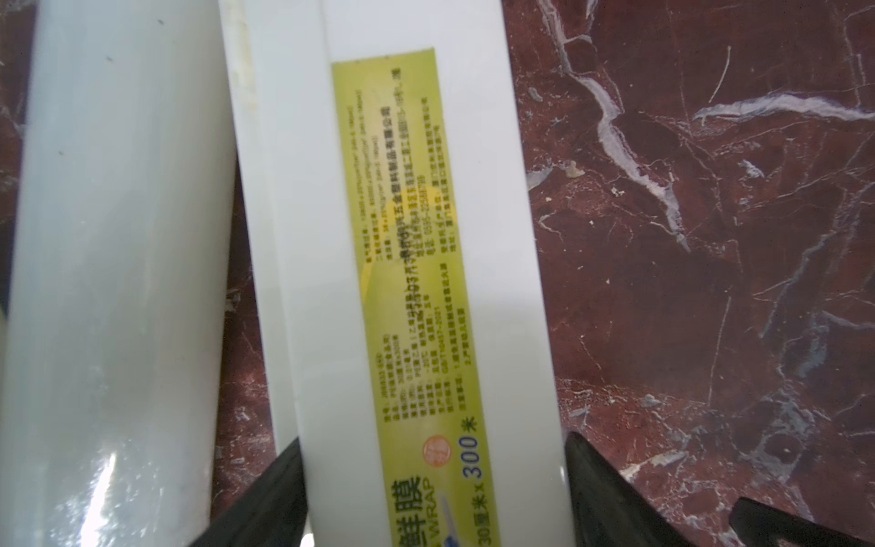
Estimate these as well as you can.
Q1. up or down, tool frame, gripper line to the dispenser at pixel column 493, row 238, how far
Report lengths in cm. Count up as positive.
A1. +6.0

